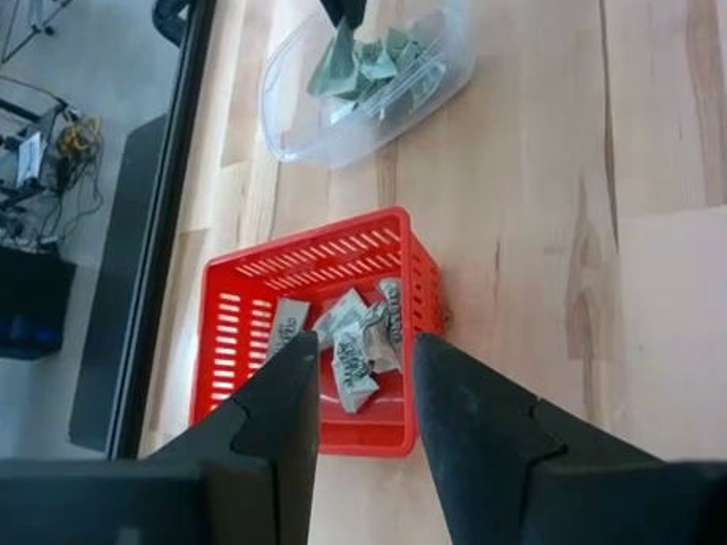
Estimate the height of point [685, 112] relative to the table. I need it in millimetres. 0 millimeters.
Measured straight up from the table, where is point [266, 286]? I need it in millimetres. 19 millimeters.
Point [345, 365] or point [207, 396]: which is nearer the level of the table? Point [345, 365].
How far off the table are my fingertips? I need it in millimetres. 158 millimeters.
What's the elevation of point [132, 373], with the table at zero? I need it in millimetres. 15 millimeters.
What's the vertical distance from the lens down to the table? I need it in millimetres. 249 millimeters.
